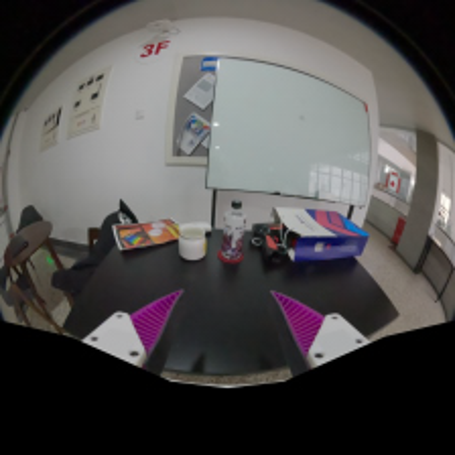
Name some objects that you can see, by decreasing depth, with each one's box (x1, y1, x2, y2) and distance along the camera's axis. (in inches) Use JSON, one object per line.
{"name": "whiteboard", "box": [207, 57, 372, 207], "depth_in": 35.2}
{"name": "black and red object", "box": [252, 223, 286, 260], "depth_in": 25.7}
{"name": "colorful magazine", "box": [112, 219, 179, 250], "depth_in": 25.1}
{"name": "blue cardboard box", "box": [274, 207, 370, 262], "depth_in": 23.0}
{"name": "plastic drink bottle", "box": [217, 201, 246, 262], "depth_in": 21.5}
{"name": "white jar", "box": [179, 223, 209, 260], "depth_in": 20.6}

